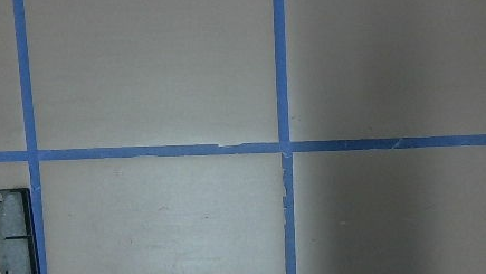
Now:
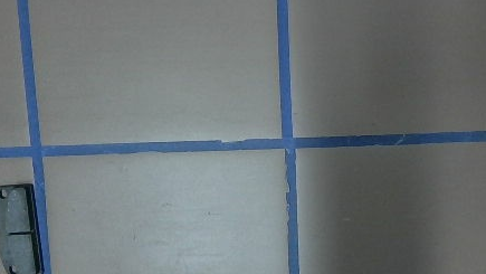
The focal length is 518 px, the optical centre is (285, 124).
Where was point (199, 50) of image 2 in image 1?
[196, 54]
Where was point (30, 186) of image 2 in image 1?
[26, 190]
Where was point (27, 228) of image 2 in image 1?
[23, 233]
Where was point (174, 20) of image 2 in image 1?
[171, 24]
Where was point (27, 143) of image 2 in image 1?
[23, 148]
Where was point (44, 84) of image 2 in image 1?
[40, 88]
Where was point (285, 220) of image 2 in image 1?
[282, 224]
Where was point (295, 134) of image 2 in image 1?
[292, 138]
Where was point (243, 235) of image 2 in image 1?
[239, 239]
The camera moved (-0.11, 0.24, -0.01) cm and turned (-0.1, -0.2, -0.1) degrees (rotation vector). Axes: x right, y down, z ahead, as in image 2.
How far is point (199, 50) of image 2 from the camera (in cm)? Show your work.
Match in image 1: (196, 54)
Lens distortion: small
Without the rotation = (196, 54) rotated by (0.1, 0.2, 0.1) degrees = (198, 53)
Disparity in y = 53 - 50 = 3 px, too small to triangulate
Depth by eye ≈ 47.6 cm
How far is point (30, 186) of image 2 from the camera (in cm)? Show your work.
Match in image 1: (26, 190)
Lens distortion: small
Without the rotation = (26, 190) rotated by (0.1, 0.2, 0.1) degrees = (28, 189)
Disparity in y = 189 - 186 = 3 px, too small to triangulate
Depth by eye ≈ 49.2 cm
